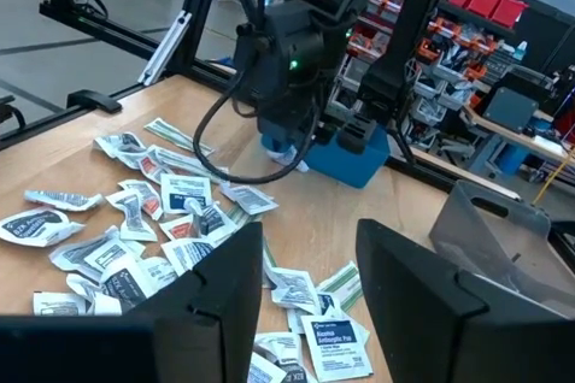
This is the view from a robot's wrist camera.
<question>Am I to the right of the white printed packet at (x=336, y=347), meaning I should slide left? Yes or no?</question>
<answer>no</answer>
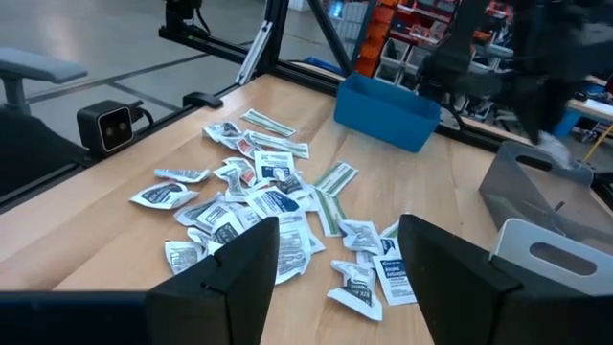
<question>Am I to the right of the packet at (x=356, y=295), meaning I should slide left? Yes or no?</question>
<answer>no</answer>
